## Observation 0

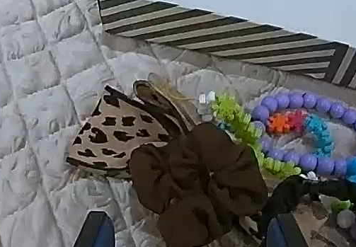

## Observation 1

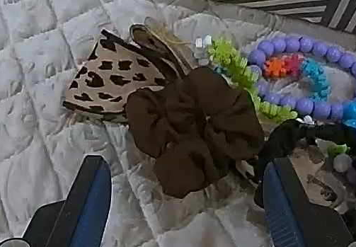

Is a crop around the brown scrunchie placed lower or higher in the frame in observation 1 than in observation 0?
Higher

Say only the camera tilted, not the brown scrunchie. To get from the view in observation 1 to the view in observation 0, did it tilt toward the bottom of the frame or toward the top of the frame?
Toward the top of the frame

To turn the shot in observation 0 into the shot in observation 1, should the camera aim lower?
Yes

